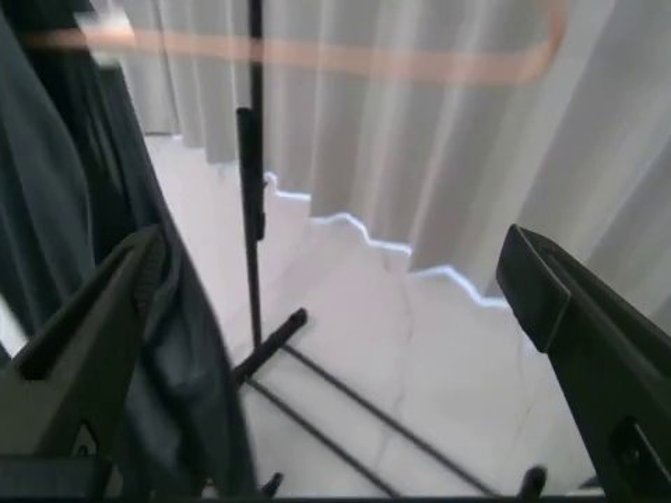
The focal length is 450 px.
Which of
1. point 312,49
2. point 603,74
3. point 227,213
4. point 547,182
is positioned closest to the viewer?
point 603,74

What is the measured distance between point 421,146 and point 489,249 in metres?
0.370

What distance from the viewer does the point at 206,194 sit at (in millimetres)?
1739

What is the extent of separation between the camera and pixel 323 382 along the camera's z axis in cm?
122.3

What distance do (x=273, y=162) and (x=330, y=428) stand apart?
1.023 m

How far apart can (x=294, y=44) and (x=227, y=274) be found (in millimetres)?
763

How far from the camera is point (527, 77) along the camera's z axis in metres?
1.075

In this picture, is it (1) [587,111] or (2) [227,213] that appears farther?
(2) [227,213]

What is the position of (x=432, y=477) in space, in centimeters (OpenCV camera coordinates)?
(22.8, 53.5, 108.2)

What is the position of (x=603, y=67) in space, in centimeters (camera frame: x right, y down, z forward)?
(55.5, -38.3, 97.7)

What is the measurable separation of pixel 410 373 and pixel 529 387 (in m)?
0.329

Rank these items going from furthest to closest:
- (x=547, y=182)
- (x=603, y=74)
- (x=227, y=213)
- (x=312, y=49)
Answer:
(x=227, y=213) → (x=312, y=49) → (x=547, y=182) → (x=603, y=74)

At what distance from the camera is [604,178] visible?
3.583 feet

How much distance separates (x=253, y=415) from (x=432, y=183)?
2.708 ft

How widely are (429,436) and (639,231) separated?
69.7cm

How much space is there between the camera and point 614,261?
3.816 feet

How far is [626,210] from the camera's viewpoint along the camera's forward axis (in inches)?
42.52

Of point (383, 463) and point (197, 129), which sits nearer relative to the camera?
point (383, 463)

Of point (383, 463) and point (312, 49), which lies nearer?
point (383, 463)

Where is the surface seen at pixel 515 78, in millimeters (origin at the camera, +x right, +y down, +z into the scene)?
(421, -408, 1095)

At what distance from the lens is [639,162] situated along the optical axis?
1.024 meters

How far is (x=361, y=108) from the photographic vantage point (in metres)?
1.410

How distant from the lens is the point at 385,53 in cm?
125.3
